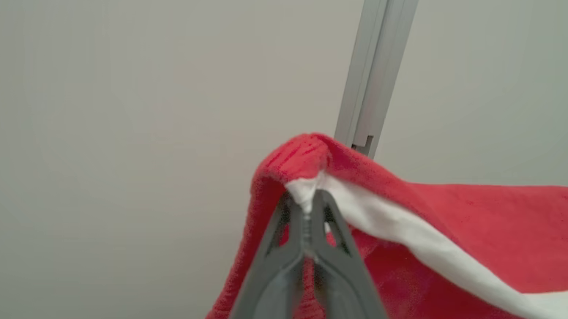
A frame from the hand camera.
Of the pair the pale wall at pixel (28, 79) and point (79, 286), the one farther out is point (79, 286).
The depth of point (65, 297) is 9 in.
The 3D distance between the pale wall at pixel (28, 79) and point (88, 246) comes to 4 in.
The distance between the lens and point (43, 71) is 8 in.
The distance separating point (43, 71) and point (65, 297) is roughly 6 in.
The z-distance from the camera to point (116, 190) is 9 in.
The camera sees point (129, 257) at a depth of 10 in.
